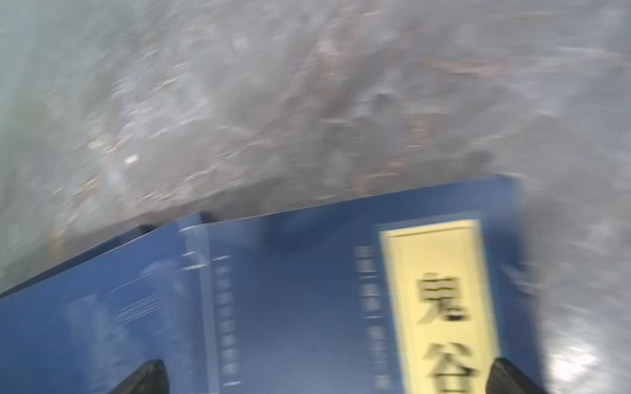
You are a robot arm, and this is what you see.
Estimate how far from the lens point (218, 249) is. 0.140 m
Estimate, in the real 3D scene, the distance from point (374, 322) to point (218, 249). 0.069 m
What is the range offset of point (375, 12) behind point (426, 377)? 0.023 m
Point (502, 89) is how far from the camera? 0.117 m
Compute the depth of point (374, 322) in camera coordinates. 0.118 m
